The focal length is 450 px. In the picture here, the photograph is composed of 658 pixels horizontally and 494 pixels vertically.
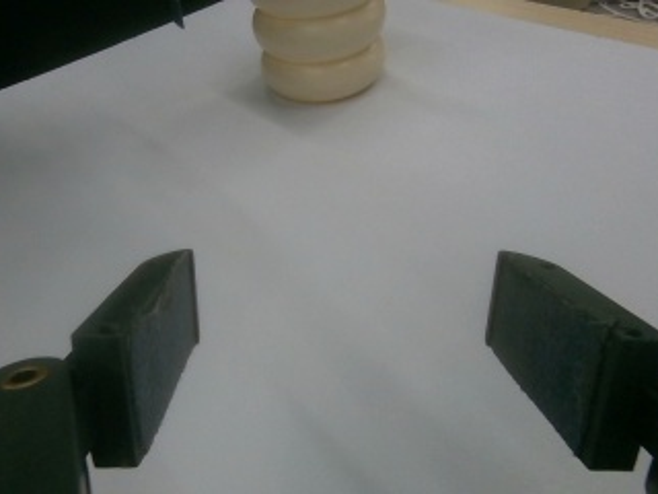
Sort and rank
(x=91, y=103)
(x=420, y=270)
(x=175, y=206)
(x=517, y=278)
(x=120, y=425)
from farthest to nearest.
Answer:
(x=91, y=103)
(x=175, y=206)
(x=420, y=270)
(x=517, y=278)
(x=120, y=425)

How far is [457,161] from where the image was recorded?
29.3cm

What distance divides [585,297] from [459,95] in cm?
29.7

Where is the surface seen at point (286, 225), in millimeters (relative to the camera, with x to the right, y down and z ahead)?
(-26, -13, 266)

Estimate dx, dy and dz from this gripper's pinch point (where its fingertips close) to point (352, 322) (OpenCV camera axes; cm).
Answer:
(0.9, 3.0, 10.5)

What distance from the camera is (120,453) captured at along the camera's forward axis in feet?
0.226

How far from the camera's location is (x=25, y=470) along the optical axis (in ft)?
0.159

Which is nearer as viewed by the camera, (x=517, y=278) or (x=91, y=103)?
(x=517, y=278)

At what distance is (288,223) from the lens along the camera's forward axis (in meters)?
0.267

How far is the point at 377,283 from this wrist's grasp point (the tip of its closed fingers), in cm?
12.2

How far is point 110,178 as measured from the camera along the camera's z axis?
12.34 inches

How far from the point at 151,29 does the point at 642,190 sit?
520 mm

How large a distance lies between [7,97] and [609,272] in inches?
20.26

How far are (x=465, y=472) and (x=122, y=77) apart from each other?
17.03 inches

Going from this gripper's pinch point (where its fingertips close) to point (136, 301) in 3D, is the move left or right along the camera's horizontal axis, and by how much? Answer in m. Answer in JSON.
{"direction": "left", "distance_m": 0.035}

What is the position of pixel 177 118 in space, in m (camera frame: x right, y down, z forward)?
(-0.125, -0.106, 0.360)

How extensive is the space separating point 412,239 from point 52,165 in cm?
27.7

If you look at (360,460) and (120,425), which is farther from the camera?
(360,460)

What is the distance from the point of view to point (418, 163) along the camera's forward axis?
29.5 cm

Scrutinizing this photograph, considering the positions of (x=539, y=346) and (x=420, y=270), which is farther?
(x=420, y=270)

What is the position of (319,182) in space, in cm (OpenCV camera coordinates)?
(-0.6, -4.2, 29.1)

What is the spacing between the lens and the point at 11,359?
0.713ft

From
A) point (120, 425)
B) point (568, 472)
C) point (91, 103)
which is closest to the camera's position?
point (120, 425)

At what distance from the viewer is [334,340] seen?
0.695 feet

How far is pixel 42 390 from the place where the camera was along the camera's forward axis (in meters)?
0.061

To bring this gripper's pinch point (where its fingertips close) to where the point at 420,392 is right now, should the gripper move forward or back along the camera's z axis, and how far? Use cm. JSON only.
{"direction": "forward", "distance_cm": 7.9}
